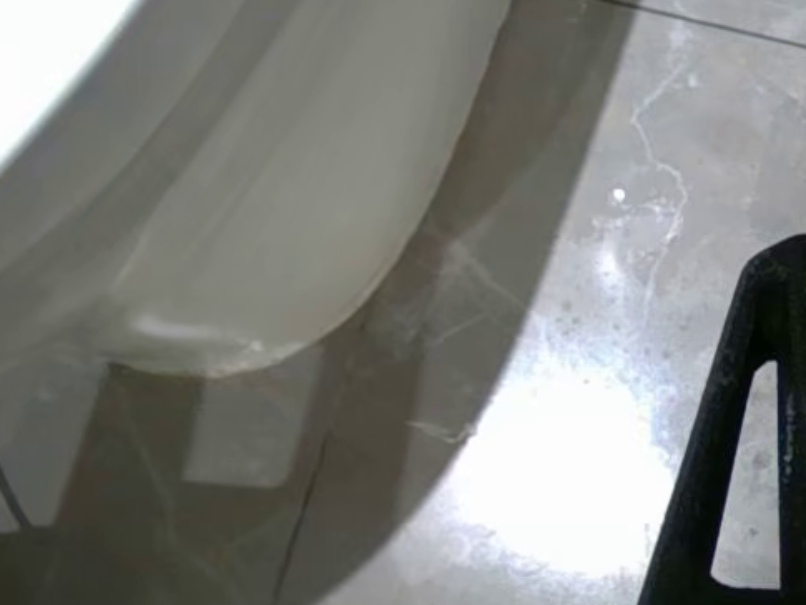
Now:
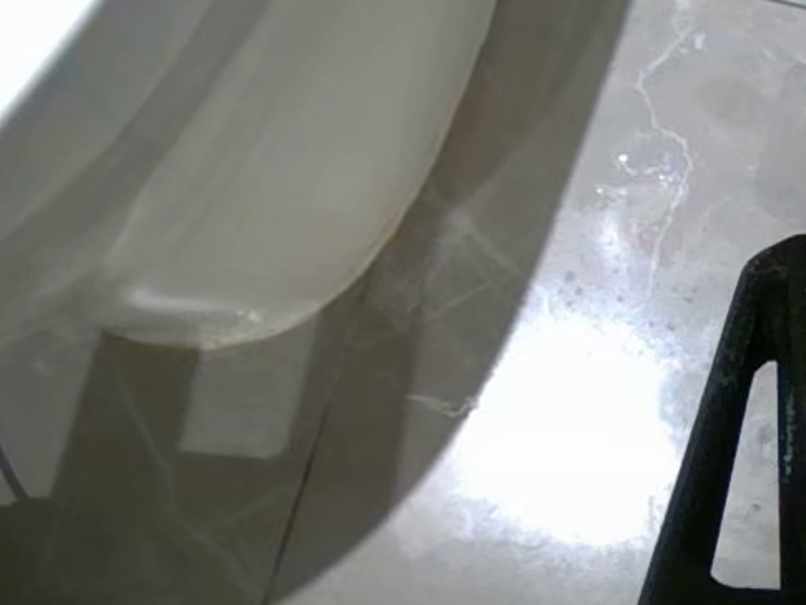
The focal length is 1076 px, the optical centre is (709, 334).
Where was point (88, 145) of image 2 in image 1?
[106, 166]
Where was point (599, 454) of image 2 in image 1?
[595, 480]
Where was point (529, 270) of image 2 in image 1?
[527, 299]
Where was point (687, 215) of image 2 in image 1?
[682, 245]
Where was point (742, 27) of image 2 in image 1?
[734, 63]
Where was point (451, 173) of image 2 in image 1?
[450, 206]
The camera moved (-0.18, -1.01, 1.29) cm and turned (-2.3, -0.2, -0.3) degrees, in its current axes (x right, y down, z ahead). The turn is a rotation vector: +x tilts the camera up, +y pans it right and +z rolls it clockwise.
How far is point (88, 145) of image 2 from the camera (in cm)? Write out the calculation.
Same point in image 1: (106, 166)
Lens distortion: small
With the camera's turn undone = (106, 166) rotated by (2.3, 0.2, 0.3) degrees = (108, 119)
Shift in y = 119 - 145 = -26 px
Pixels from centre = 119 - 334 = -215 px
Depth = (focal length * move down - pixels from centre * move ahead) / shift = (1076 * (-1.01) - (-215) * 1.29) / (-26) = (-1086.76 - (-277.35)) / (-26) = -809.41 / (-26) = 31.1 cm
